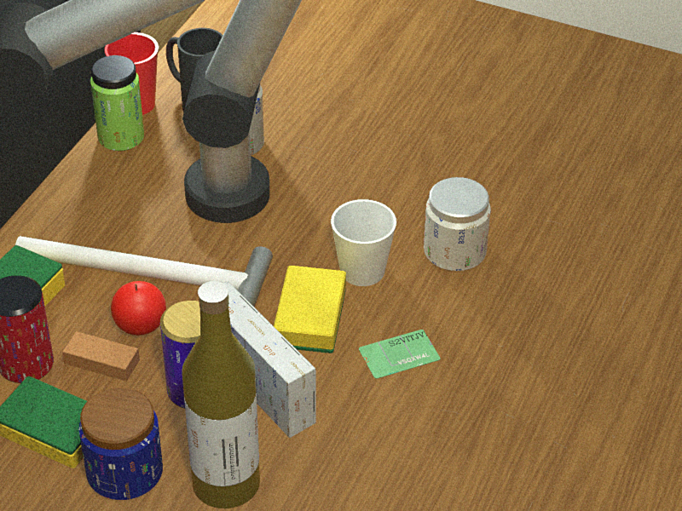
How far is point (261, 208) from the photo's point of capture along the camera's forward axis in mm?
2124

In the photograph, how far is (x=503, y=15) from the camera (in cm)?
245.5

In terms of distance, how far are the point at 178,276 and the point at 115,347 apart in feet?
0.469

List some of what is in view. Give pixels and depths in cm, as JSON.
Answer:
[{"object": "box", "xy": [101, 356], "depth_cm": 191.3}, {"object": "jar", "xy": [117, 103], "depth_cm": 215.4}]

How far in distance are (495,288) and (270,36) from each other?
16.72 inches

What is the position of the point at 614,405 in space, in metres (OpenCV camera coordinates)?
(0.320, 0.176, 1.892)

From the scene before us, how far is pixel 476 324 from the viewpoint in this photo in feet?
6.514

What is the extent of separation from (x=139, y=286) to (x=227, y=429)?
1.043ft

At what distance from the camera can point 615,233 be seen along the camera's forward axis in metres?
2.106

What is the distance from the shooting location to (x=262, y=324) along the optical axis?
1852 mm

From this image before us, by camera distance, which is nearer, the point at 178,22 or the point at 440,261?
the point at 440,261

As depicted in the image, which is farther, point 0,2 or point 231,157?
point 0,2

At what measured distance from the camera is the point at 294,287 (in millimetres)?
1984

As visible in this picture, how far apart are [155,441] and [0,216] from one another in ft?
3.107

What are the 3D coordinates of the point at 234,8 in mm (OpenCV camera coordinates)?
(-163, -378, 2465)

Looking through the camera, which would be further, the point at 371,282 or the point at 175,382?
the point at 371,282

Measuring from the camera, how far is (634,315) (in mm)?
1999

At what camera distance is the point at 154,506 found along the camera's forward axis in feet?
5.847
